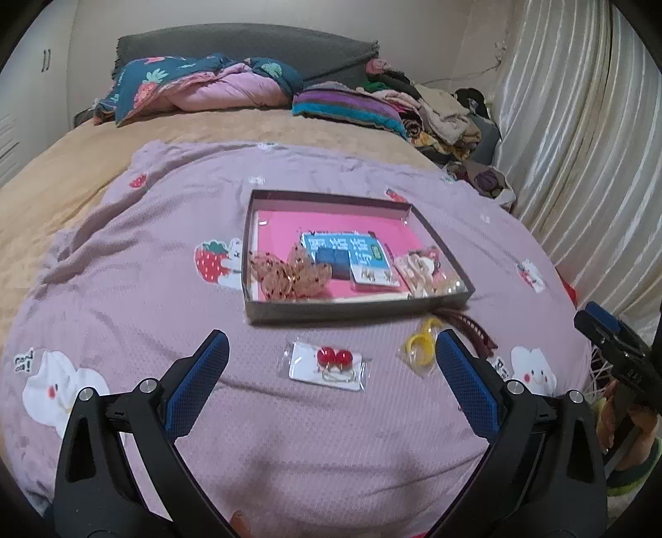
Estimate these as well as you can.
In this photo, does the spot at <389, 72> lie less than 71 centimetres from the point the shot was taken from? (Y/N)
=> N
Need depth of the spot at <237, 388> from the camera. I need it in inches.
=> Approximately 7.8 inches
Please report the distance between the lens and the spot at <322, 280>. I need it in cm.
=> Approximately 26.8 centimetres
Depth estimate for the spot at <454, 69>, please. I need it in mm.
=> Approximately 1698 millimetres
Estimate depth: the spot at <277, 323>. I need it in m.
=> Approximately 0.260 metres
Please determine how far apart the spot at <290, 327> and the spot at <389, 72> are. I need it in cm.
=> Approximately 211.5 centimetres
